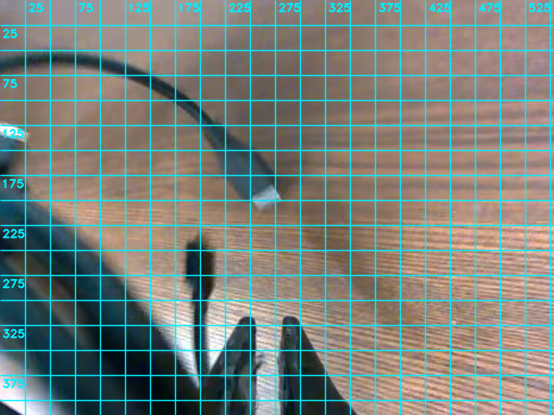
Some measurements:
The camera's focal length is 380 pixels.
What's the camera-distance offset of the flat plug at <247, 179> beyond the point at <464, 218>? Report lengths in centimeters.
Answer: The gap is 4.7 cm.
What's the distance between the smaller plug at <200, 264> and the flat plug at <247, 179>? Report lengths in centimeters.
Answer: Looks like 6.1 cm.
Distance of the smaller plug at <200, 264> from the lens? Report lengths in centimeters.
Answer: It's 22.2 cm away.
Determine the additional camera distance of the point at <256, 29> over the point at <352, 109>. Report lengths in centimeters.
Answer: Depth difference is 5.0 cm.
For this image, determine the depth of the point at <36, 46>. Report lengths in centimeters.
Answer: Roughly 42.7 cm from the viewpoint.
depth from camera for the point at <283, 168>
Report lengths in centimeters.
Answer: About 20.7 cm from the camera.
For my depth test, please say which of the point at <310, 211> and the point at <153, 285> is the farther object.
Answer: That would be the point at <153, 285>.
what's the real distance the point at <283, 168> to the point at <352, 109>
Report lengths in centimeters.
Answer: I get 4.8 cm.
